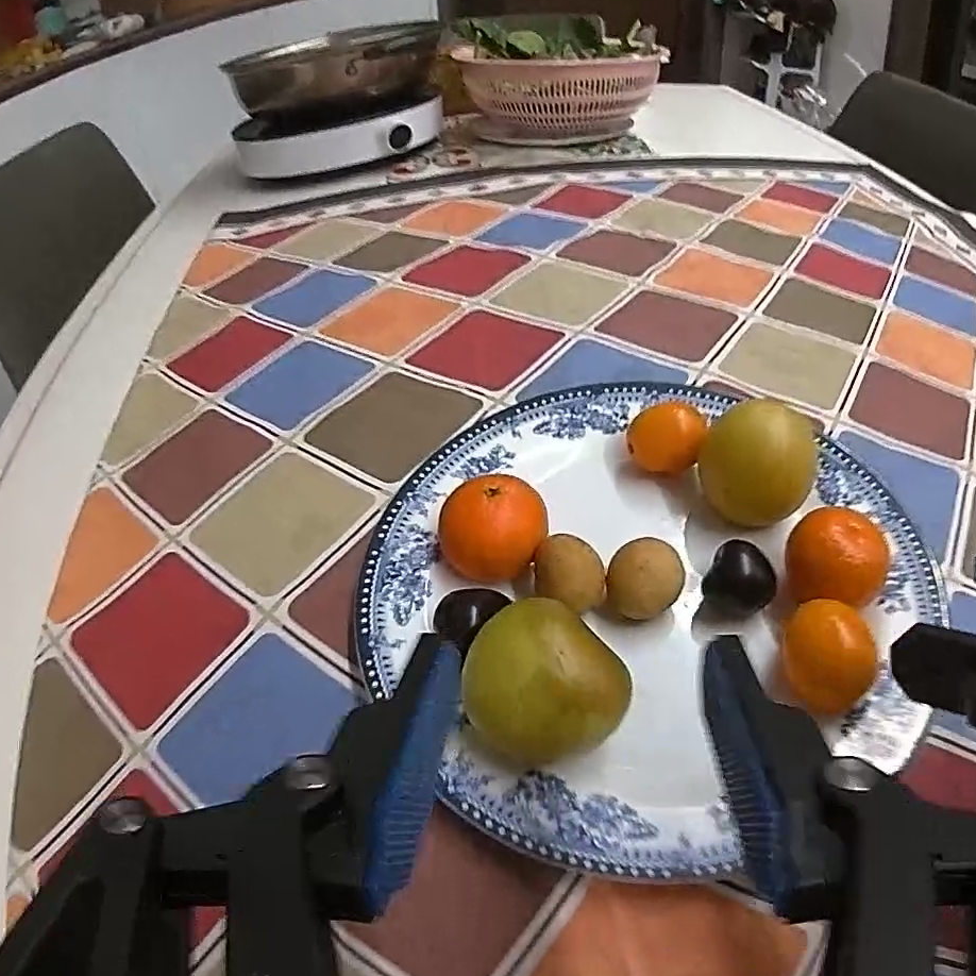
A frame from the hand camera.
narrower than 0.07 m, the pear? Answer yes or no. Yes
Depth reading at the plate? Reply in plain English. It's about 0.260 m away.
